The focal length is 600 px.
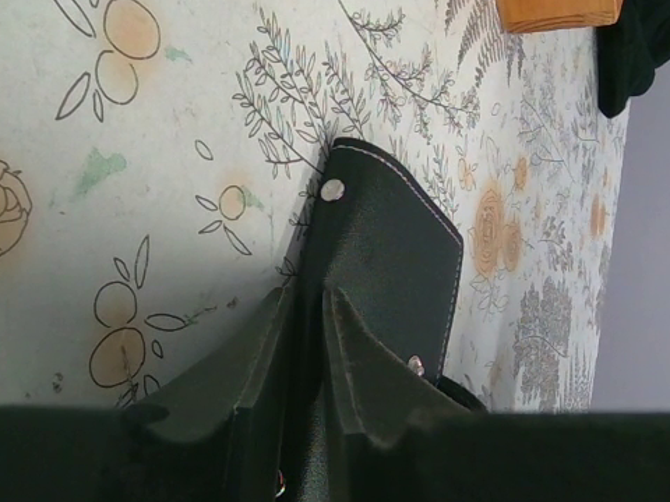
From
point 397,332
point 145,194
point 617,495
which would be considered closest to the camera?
point 617,495

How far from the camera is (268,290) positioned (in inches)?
5.83

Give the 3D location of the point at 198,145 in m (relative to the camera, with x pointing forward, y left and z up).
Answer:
(0.123, 0.028, 0.022)

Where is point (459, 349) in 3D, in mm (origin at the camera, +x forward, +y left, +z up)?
(266, -54, -43)

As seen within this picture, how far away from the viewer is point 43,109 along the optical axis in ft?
0.306

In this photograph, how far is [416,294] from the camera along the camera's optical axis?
0.615ft

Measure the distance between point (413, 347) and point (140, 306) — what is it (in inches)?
3.86

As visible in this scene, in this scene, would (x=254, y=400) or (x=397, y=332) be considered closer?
(x=254, y=400)

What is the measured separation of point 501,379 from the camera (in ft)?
1.059

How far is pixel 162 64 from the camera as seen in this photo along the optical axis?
11.3cm

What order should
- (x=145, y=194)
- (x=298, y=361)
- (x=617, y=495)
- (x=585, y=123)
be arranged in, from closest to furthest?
(x=617, y=495) < (x=145, y=194) < (x=298, y=361) < (x=585, y=123)

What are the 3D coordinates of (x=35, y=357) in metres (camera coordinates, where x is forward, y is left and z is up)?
(0.097, 0.049, -0.017)

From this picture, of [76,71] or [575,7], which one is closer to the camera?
[76,71]

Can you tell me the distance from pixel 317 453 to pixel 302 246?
5.1 cm

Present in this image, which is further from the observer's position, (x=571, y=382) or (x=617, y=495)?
(x=571, y=382)

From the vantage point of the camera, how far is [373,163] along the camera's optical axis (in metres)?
0.166

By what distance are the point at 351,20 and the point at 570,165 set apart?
0.975ft

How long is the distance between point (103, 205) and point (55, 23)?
0.103ft

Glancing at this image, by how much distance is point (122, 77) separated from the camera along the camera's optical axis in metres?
0.105

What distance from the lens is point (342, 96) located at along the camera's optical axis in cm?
16.8

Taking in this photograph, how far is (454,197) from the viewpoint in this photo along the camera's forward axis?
0.245 metres

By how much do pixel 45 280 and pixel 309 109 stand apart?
0.082 metres

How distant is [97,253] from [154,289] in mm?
16
